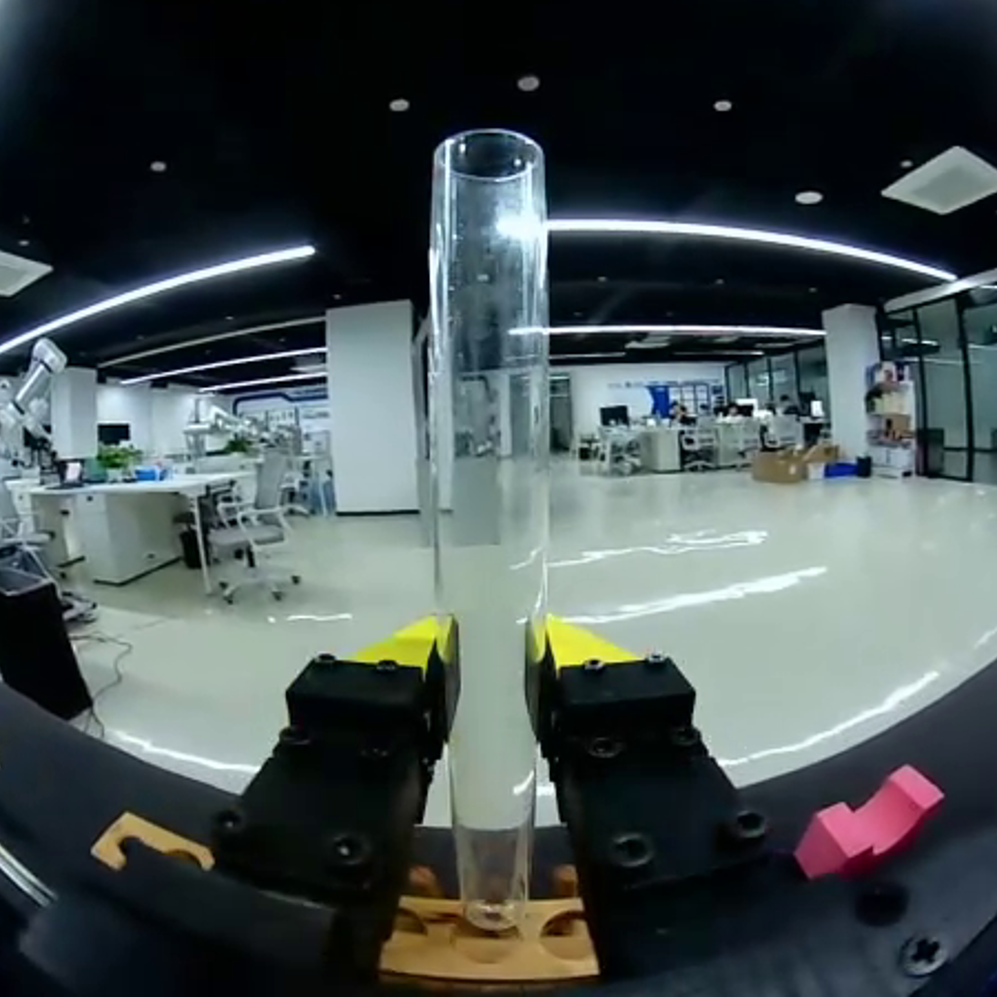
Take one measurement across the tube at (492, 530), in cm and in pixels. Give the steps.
Actual size ≈ 2.1 cm
Edges: (435, 530), (546, 530)
Apparent size = 546 - 435 = 111 px
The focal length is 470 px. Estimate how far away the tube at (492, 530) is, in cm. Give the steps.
Distance = focal length × actual size / apparent size = 470 × 2.1 / 111 = 8.9 cm
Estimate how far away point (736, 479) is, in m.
5.301
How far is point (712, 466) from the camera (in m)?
5.667
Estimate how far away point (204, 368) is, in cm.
512.3
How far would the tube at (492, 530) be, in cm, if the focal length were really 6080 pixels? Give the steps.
Distance = focal length × actual size / apparent size = 6080 × 2.1 / 111 = 115.0 cm
